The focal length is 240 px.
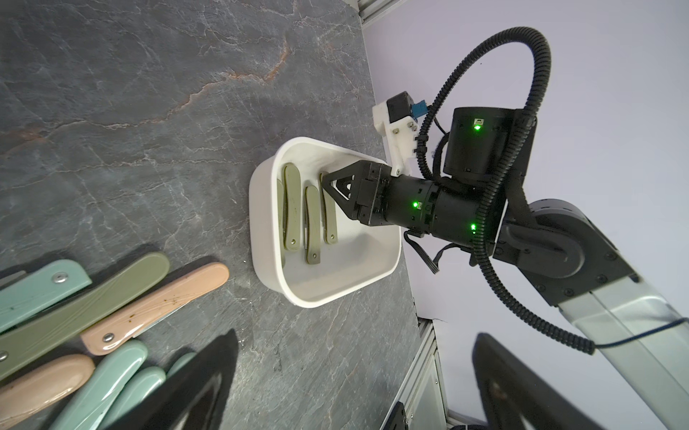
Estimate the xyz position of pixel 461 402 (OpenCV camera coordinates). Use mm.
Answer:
(313, 489, 660)

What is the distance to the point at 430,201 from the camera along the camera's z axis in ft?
0.697

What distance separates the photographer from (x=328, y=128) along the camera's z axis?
0.381 meters

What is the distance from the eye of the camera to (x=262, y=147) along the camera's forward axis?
285 millimetres

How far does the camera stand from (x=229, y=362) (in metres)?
0.092

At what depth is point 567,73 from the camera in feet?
1.287

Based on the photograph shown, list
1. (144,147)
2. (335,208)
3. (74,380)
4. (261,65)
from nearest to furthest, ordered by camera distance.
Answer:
(74,380)
(144,147)
(261,65)
(335,208)

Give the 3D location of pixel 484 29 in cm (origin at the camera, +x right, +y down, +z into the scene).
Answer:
(24.6, -30.6, 43.4)

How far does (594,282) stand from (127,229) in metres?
0.339

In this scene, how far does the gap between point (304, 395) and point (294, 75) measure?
0.394m

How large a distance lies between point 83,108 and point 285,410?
1.079ft

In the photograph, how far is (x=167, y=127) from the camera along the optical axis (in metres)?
0.212

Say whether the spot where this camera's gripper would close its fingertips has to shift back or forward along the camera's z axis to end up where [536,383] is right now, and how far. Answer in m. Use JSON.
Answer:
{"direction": "back", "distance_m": 0.026}

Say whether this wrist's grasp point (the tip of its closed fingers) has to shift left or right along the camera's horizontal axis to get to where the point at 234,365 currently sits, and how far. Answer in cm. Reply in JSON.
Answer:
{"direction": "left", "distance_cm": 4.5}

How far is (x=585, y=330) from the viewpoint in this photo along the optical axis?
0.570 ft

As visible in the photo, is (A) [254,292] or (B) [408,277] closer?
(A) [254,292]

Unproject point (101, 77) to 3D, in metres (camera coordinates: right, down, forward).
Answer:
(-0.185, -0.094, 0.181)

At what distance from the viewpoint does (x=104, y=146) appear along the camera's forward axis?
180mm

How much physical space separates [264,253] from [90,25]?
0.207 m

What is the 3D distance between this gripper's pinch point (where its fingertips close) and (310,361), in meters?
0.263

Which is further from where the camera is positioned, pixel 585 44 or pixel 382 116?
pixel 585 44

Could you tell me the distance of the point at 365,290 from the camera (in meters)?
0.425

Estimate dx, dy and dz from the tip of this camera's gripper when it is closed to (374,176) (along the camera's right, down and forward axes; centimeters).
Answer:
(2.7, -8.2, 14.0)

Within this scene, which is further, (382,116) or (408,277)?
(408,277)

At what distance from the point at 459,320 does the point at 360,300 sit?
33.1 cm

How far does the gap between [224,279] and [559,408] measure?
0.789 feet

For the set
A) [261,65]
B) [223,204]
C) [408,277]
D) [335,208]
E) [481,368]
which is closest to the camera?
[481,368]
